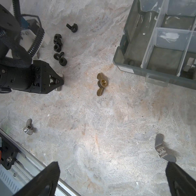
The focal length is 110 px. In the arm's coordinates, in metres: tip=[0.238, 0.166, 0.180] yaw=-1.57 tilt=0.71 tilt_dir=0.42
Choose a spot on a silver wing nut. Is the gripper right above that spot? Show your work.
Silver wing nut: pixel (163, 150)
Where the gripper would land: (135, 140)
Offset right in the picture ≈ 0.055 m
Offset up in the picture ≈ -0.013 m
Picture right, in the arm's axes = (cos(yaw), sin(yaw)) = (cos(-1.57), sin(-1.57)) = (0.001, -1.000)
Picture up, in the arm's axes = (-sin(yaw), cos(yaw)) = (1.000, 0.001)
Move = offset right * picture right + offset up * picture up = 0.055 * (0.001, -1.000) + (-0.013) * (1.000, 0.001) = (-0.013, -0.055) m
Target = tip + move = (0.238, 0.166) + (-0.013, -0.055) = (0.225, 0.111) m
Distance to move = sqrt((-0.013)^2 + (-0.055)^2) = 0.057 m
Lined up (within 0.02 m)? 0.057 >= 0.02, so no
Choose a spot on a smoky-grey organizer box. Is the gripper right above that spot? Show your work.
Smoky-grey organizer box: pixel (160, 77)
Where the gripper would land: (135, 140)
Offset right in the picture ≈ 0.058 m
Offset up in the picture ≈ 0.114 m
Picture right, in the arm's axes = (cos(yaw), sin(yaw)) = (cos(-1.57), sin(-1.57)) = (0.001, -1.000)
Picture up, in the arm's axes = (-sin(yaw), cos(yaw)) = (1.000, 0.001)
Move = offset right * picture right + offset up * picture up = 0.058 * (0.001, -1.000) + 0.114 * (1.000, 0.001) = (0.114, -0.058) m
Target = tip + move = (0.238, 0.166) + (0.114, -0.058) = (0.352, 0.108) m
Distance to move = sqrt(0.114^2 + (-0.058)^2) = 0.128 m
Lined up (within 0.02 m)? 0.128 >= 0.02, so no
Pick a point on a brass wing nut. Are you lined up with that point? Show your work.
Brass wing nut: pixel (102, 82)
Where the gripper would land: (135, 140)
Offset right in the picture ≈ -0.076 m
Offset up in the picture ≈ 0.134 m
Picture right, in the arm's axes = (cos(yaw), sin(yaw)) = (cos(-1.57), sin(-1.57)) = (0.001, -1.000)
Picture up, in the arm's axes = (-sin(yaw), cos(yaw)) = (1.000, 0.001)
Move = offset right * picture right + offset up * picture up = -0.076 * (0.001, -1.000) + 0.134 * (1.000, 0.001) = (0.134, 0.076) m
Target = tip + move = (0.238, 0.166) + (0.134, 0.076) = (0.372, 0.242) m
Distance to move = sqrt(0.134^2 + 0.076^2) = 0.154 m
Lined up (within 0.02 m)? 0.154 >= 0.02, so no
